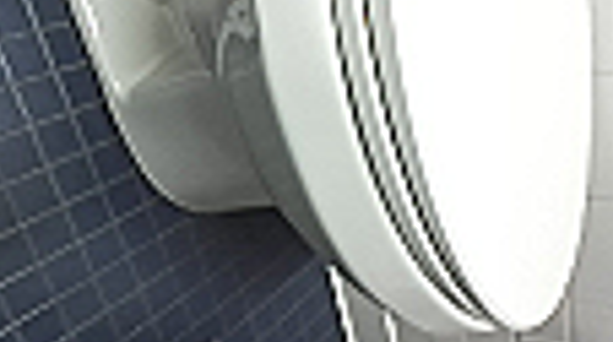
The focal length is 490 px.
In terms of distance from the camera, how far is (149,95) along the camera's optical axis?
23.28 inches

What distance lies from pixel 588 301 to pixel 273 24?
0.601m

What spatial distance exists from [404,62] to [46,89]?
476mm

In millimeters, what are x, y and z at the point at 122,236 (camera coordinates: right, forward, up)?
(-253, 653, -89)

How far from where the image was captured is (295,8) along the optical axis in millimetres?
292

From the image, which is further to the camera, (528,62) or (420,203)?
(528,62)

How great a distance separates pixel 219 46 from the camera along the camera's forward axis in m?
0.394

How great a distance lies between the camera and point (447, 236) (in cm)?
33.7

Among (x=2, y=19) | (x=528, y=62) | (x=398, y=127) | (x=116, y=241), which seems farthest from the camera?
(x=116, y=241)

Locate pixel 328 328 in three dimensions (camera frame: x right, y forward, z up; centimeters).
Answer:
(4.3, 99.0, -31.8)

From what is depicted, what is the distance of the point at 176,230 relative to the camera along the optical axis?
0.718 metres

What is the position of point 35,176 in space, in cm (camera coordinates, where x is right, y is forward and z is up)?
(-32.7, 56.8, -0.7)

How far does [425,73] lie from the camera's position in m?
0.302

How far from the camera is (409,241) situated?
356 mm

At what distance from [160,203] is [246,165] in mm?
208

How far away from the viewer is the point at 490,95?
1.200 ft

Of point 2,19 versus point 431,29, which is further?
point 2,19

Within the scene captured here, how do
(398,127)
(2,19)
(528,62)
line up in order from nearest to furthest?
(398,127) < (528,62) < (2,19)

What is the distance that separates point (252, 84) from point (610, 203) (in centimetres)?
49.2

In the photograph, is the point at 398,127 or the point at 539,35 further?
the point at 539,35

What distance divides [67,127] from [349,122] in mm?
436

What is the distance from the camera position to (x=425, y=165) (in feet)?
1.010

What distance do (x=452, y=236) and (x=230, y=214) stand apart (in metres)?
0.507
